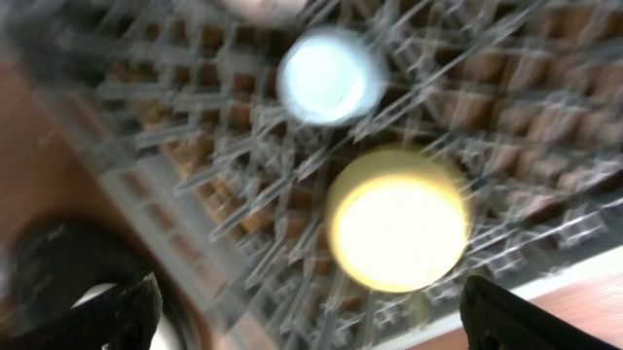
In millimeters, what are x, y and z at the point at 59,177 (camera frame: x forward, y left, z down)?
(439, 349, 5)

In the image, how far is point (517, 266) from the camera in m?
0.299

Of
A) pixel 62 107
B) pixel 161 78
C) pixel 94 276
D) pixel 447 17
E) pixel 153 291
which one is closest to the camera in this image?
pixel 153 291

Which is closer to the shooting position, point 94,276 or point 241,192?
point 241,192

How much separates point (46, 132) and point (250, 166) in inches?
12.26

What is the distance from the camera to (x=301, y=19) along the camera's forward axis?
28.7 centimetres

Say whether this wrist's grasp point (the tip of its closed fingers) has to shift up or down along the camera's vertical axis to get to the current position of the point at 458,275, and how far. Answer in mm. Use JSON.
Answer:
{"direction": "down", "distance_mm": 67}

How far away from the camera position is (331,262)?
0.354m

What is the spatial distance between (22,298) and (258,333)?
470 millimetres

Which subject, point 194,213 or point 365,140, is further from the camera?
point 194,213

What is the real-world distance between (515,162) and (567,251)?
9.1cm

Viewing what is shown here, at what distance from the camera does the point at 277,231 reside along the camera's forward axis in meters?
0.358

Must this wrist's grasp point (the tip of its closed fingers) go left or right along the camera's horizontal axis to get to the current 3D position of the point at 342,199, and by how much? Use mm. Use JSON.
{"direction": "right", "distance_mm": 26}

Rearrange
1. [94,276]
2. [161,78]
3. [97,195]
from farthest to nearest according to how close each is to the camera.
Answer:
[94,276], [97,195], [161,78]

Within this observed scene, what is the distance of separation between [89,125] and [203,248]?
0.542ft

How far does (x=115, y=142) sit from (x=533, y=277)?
42.2cm

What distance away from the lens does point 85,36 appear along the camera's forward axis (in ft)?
1.110

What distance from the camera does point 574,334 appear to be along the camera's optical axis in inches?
2.41

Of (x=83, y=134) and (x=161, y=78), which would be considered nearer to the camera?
(x=83, y=134)

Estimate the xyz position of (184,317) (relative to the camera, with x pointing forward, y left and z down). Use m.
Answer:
(0.441, 0.174, 0.202)

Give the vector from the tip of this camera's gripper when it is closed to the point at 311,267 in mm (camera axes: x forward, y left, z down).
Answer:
(262, -3, 71)

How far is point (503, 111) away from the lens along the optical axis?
27.6cm

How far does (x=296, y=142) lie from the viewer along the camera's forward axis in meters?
0.321

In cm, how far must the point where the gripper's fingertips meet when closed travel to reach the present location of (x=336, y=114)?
14.0

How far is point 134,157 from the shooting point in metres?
0.325

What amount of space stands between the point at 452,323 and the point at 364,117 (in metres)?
0.222

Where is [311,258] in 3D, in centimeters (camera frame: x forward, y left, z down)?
(35.3, -0.4, 9.4)
